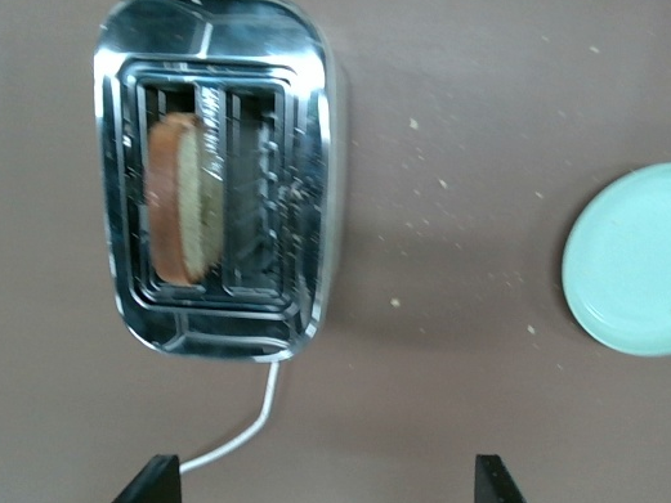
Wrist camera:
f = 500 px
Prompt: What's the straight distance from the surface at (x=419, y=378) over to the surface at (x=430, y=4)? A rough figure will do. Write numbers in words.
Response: thirty-eight centimetres

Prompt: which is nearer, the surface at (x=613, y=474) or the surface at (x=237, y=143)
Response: the surface at (x=237, y=143)

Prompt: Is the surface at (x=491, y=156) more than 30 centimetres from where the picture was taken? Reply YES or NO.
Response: YES

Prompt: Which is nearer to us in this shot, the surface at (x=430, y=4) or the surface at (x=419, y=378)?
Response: the surface at (x=430, y=4)

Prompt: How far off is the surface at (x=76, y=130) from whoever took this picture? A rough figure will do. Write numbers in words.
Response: fifty-one centimetres

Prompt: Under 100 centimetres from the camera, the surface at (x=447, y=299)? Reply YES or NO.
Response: YES

